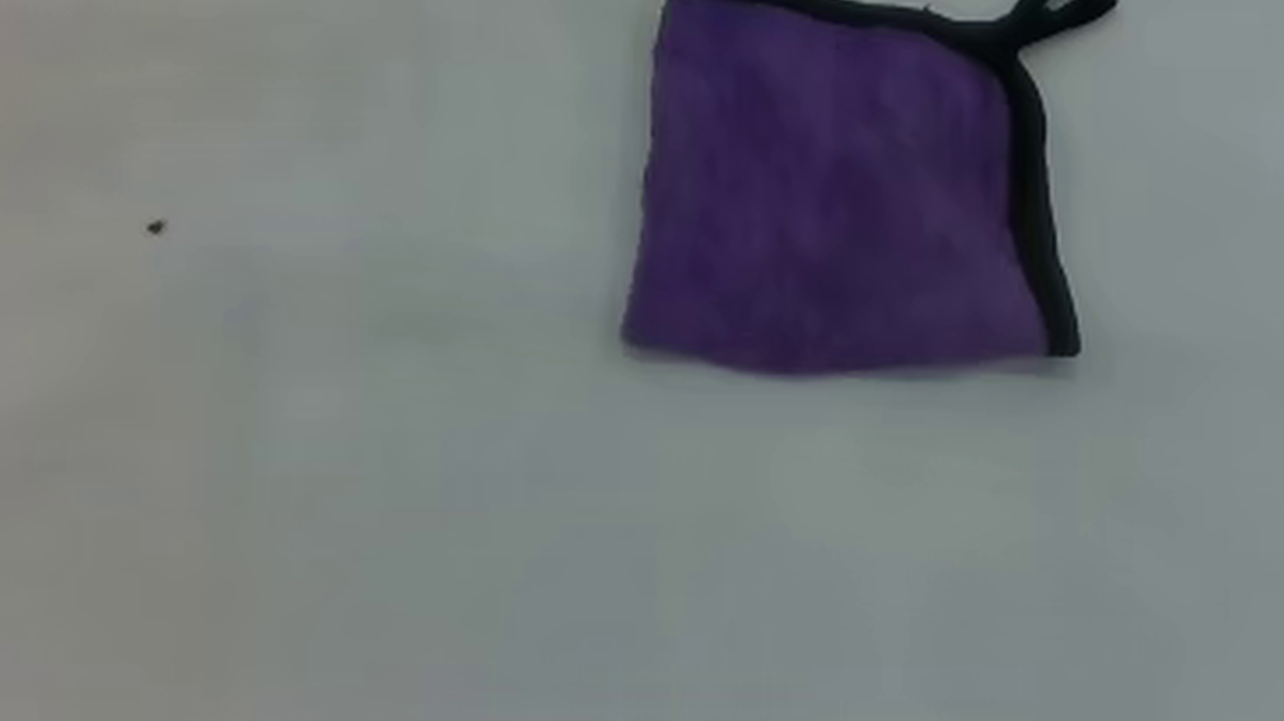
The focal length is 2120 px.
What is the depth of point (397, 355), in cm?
54.8
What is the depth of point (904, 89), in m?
0.57
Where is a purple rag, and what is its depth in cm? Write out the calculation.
Pixel: (848, 208)
Endpoints: (650, 169), (1045, 172)
Apparent span = √((1045 - 650)² + (172 - 169)²) = 395 px
Actual span ≈ 10.6 cm
Distance = focal length × actual span / apparent span = 2120 × 10.6 / 395 = 56.9 cm
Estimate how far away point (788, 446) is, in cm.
53.5
